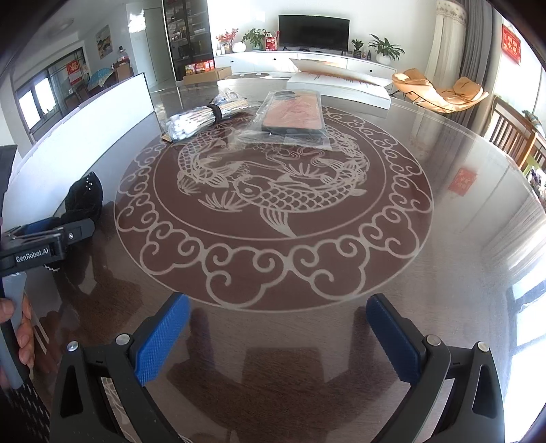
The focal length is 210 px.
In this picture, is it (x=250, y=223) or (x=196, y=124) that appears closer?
(x=250, y=223)

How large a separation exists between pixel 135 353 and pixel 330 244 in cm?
13.1

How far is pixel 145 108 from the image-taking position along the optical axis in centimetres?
32.4

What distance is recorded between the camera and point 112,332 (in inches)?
4.09

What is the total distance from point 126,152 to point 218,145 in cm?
16.9

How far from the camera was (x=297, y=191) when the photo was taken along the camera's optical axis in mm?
175

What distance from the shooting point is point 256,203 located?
6.58 inches

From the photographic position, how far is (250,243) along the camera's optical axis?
0.145 m

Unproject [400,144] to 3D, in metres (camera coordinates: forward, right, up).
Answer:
(0.228, 0.166, 0.120)

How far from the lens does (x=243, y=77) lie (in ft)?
7.080

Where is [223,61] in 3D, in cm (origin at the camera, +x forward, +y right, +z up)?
(216.0, -75.8, 245.2)

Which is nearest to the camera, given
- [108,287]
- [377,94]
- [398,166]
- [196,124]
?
[108,287]

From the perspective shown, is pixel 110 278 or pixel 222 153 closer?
pixel 110 278

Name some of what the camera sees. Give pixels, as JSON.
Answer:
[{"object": "table", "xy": [460, 238]}]

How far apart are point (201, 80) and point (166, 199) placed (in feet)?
10.029

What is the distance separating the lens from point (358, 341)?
104 millimetres

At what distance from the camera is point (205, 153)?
217mm

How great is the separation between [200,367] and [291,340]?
2.18 inches
